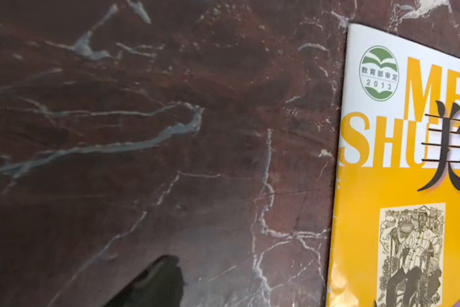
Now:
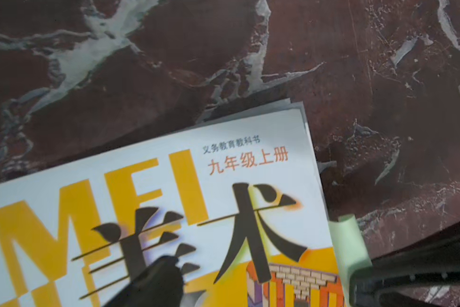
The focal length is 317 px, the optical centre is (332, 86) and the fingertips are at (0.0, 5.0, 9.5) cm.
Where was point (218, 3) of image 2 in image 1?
out of view
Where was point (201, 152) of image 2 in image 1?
out of view
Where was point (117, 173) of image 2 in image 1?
[452, 73]
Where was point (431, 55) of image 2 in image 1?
out of view
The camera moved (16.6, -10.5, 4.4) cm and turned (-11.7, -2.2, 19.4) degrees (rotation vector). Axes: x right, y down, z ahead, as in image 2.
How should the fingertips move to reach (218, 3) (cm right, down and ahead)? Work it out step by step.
In image 1: out of view, so can't triangulate
Depth by eye ~ 18.7 cm
Right of the camera ~ -6.7 cm
Down from the camera ~ -4.6 cm
Offset = (right, down, depth) - fingertips = (-6.7, -4.6, 18.7) - (0.0, 5.0, 9.5) = (-6.7, -9.6, 9.2) cm
Is that point where the fingertips would close? no
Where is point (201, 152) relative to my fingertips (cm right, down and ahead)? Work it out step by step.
In image 1: out of view, so can't triangulate
Depth by eye ~ 15.1 cm
Right of the camera ~ -6.3 cm
Down from the camera ~ 2.9 cm
Offset = (right, down, depth) - fingertips = (-6.3, 2.9, 15.1) - (0.0, 5.0, 9.5) = (-6.3, -2.1, 5.6) cm
Is that point where the fingertips would close? no
